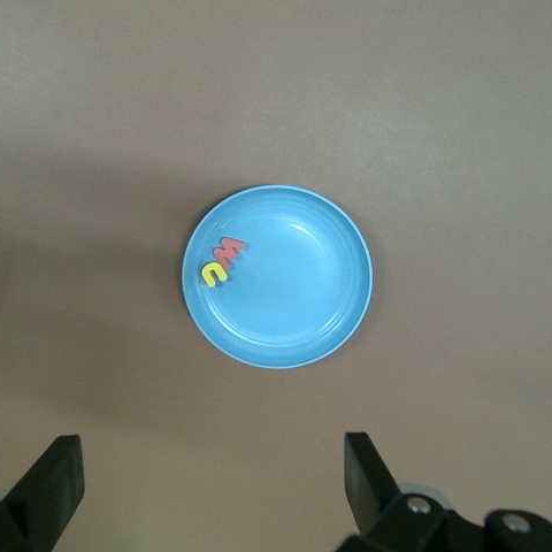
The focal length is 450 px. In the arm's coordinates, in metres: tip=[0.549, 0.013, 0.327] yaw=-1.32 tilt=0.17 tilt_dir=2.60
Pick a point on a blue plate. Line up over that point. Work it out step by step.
Blue plate: pixel (278, 263)
Going straight down, the gripper lands at: (267, 262)
Error right in the image ≈ 0.012 m
Error up in the image ≈ -0.001 m
Image right, in the arm's axes = (cos(yaw), sin(yaw)) = (cos(-1.32), sin(-1.32)) = (0.248, -0.969)
Image up, in the arm's axes = (-sin(yaw), cos(yaw)) = (0.969, 0.248)
Move = error right × image right + error up × image up = 0.012 × (0.248, -0.969) + (-0.001) × (0.969, 0.248) = (0.002, -0.012) m
Target = tip + move = (0.549, 0.013) + (0.002, -0.012) = (0.551, 0.001) m
Length of the move = √(0.002² + (-0.012)²) = 0.012 m
Lined up to begin with (within 0.02 m)? 0.012 < 0.02, so yes
